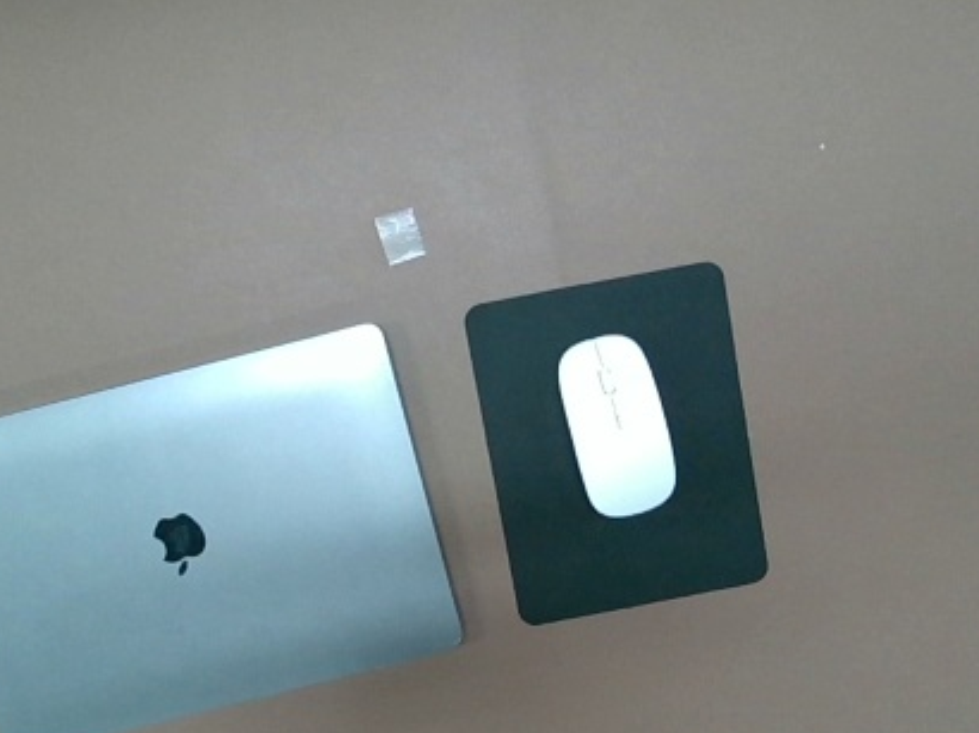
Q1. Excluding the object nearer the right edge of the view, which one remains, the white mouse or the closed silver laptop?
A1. the closed silver laptop

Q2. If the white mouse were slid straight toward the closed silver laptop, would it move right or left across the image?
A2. left

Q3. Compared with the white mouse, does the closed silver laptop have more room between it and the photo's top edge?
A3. yes

